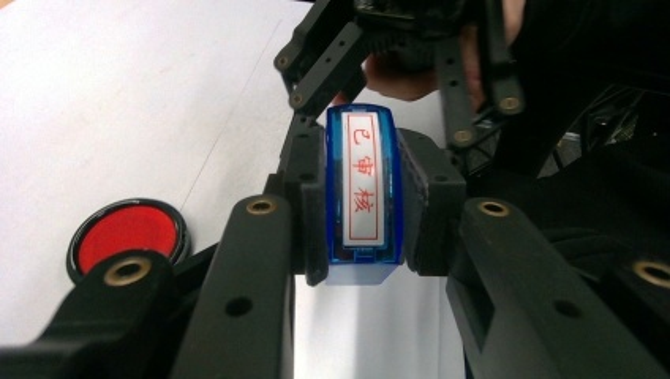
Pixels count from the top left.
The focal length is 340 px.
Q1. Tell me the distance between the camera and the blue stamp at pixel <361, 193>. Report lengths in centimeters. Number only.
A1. 9.3

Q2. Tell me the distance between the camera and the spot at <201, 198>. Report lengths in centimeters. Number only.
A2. 25.3

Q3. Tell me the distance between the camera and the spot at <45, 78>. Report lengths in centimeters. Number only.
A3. 31.8

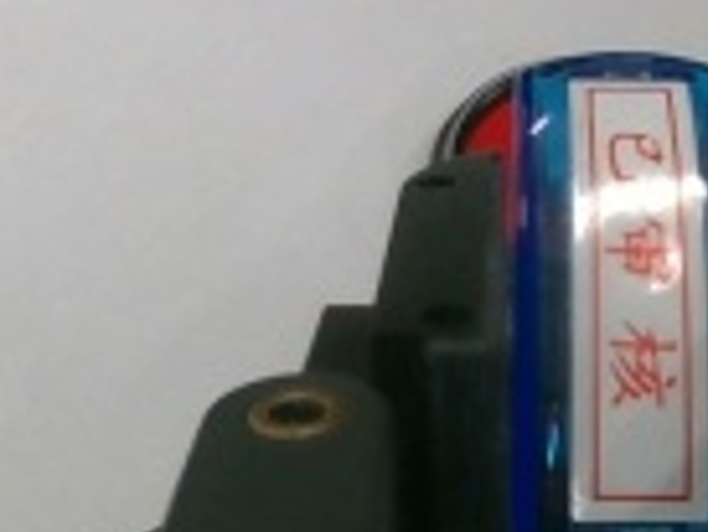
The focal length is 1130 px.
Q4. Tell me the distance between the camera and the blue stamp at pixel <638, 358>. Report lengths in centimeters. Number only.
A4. 8.6

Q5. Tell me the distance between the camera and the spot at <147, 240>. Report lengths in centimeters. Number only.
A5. 25.8

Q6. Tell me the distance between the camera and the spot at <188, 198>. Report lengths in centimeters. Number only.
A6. 26.3

